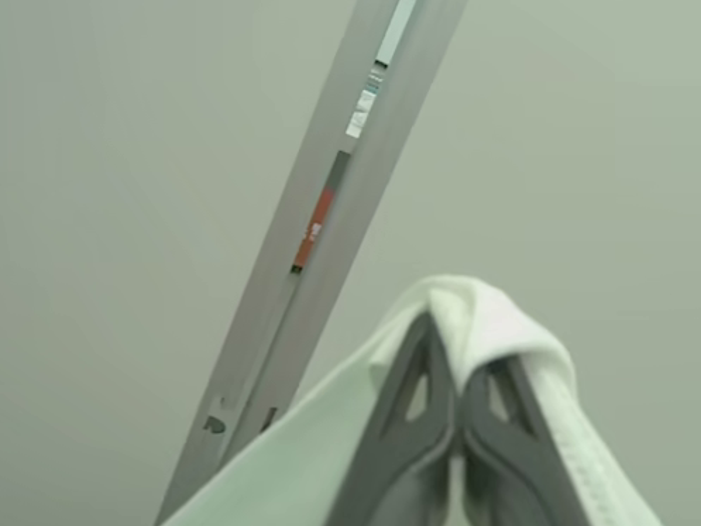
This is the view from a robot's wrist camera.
> Is the separation between the surface at (679, 305) and the camera under 14 in? Reply YES or NO.
NO
> Need depth of the surface at (459, 106) from the camera.
approx. 23.7 in
> How far is the surface at (615, 279) from where the picture was taken?
approx. 28.3 in
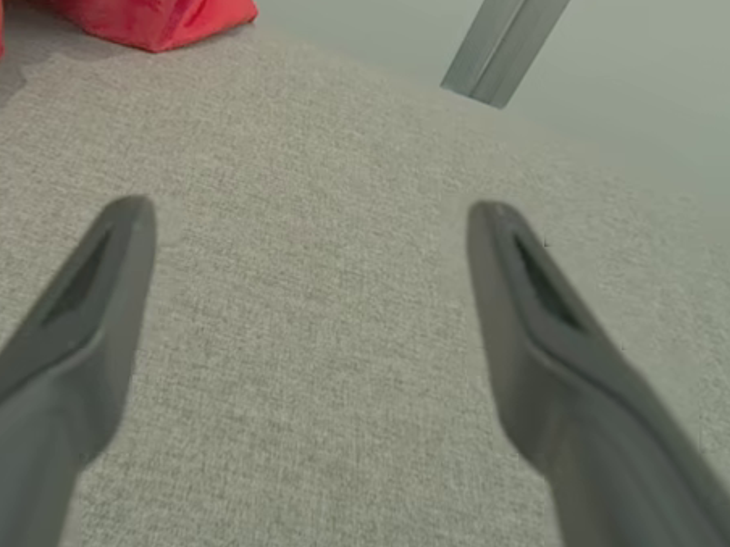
> Is the separation between the surface at (661, 73) and the camera under 40 in? Reply YES or NO.
YES
> Need depth of the surface at (178, 359) from the camera.
approx. 9.6 in
> How far is the surface at (339, 171) from where the picture was taken?
approx. 13.9 in
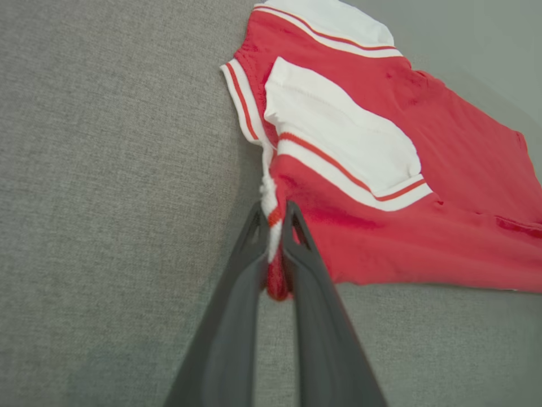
> Is the separation between the surface at (161, 311) and the camera under 9 in? Reply YES or NO.
YES
> Need depth of the surface at (152, 322) from the camera.
approx. 5.0 in
> How far is the surface at (87, 327) from where the picture was taken?
approx. 4.6 in
